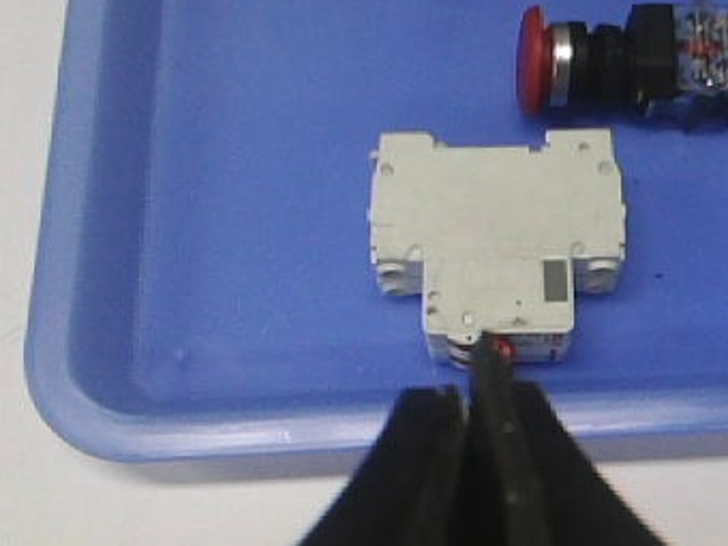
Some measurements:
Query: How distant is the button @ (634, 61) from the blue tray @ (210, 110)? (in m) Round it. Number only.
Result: 0.15
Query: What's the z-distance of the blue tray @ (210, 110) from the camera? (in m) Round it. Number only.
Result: 0.37
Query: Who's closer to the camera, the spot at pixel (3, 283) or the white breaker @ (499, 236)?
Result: white breaker @ (499, 236)
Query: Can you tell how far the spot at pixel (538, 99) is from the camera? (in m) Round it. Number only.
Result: 0.34
